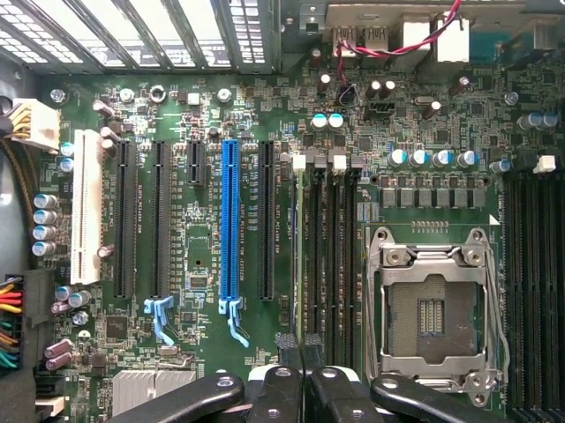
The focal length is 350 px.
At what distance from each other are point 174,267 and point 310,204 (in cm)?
8.9

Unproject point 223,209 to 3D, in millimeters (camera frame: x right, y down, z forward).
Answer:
(-33, -4, 198)

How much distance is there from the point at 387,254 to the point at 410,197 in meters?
0.04

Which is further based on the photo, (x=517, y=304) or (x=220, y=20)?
(x=517, y=304)

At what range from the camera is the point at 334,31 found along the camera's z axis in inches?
7.54

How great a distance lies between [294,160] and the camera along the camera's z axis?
0.19m

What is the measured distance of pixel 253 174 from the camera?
20.7 centimetres

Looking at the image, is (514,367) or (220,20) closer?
(220,20)

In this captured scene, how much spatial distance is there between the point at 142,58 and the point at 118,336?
0.530 ft

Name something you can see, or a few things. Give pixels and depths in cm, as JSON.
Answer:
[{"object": "white latches", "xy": [299, 163], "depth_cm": 18.8}]

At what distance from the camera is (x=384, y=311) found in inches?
7.91

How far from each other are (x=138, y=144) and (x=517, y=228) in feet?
0.76

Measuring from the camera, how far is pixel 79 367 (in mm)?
203

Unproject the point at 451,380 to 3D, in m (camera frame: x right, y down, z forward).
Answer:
(0.097, 0.095, 0.197)

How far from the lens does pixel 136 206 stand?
0.673ft

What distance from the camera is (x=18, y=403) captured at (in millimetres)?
168

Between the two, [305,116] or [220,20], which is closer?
[220,20]

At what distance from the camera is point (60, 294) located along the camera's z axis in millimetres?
197
